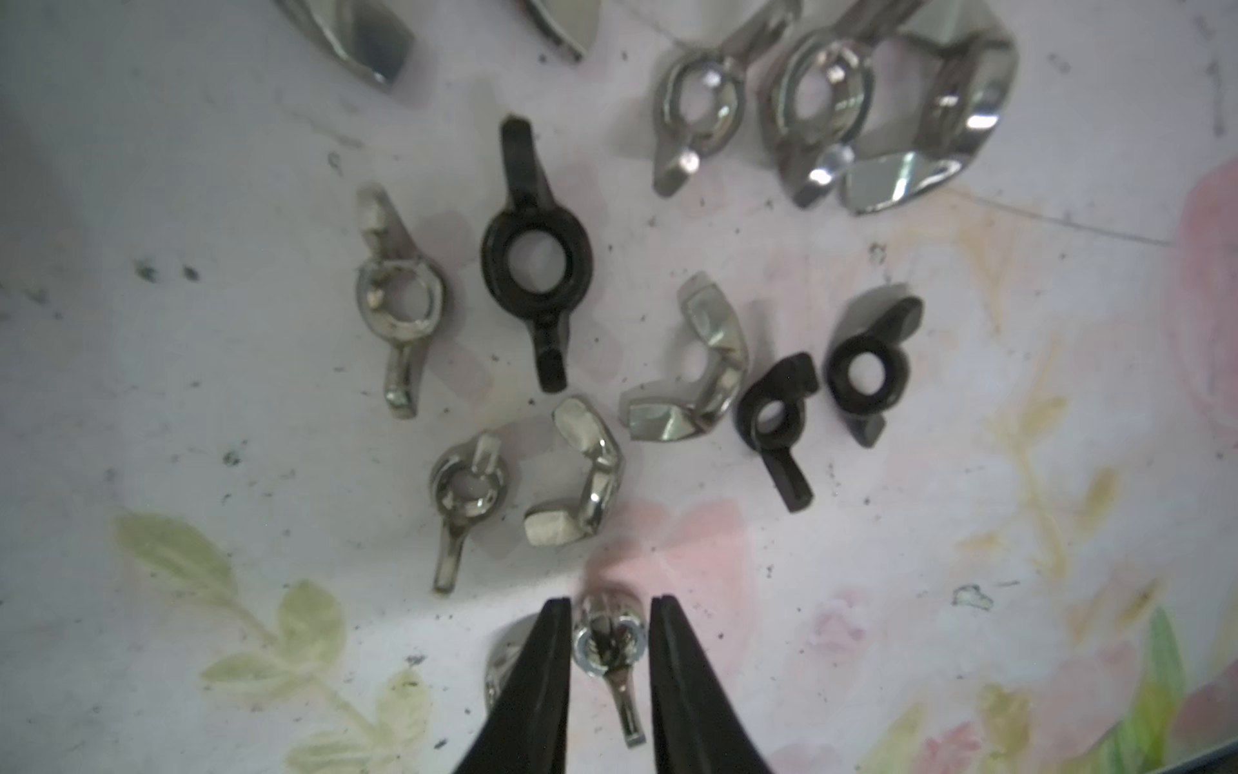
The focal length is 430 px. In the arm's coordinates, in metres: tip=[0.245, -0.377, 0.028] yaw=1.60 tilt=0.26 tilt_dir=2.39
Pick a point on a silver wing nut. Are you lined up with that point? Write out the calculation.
Silver wing nut: pixel (607, 648)
Going straight down, the gripper lands at: (600, 573)
Offset right in the image ≈ 0.001 m
Offset up in the image ≈ -0.017 m
Image right, in the arm's axes = (cos(yaw), sin(yaw)) = (cos(1.60), sin(1.60)) = (-0.029, 1.000)
Image up, in the arm's axes = (-sin(yaw), cos(yaw)) = (-1.000, -0.029)
Move = offset right × image right + offset up × image up = 0.001 × (-0.029, 1.000) + (-0.017) × (-1.000, -0.029) = (0.017, 0.001) m
Target = tip + move = (0.245, -0.377) + (0.017, 0.001) = (0.262, -0.376) m
Length of the move = √(0.017² + 0.001²) = 0.017 m
Lined up (within 0.02 m)? 0.017 < 0.02, so yes
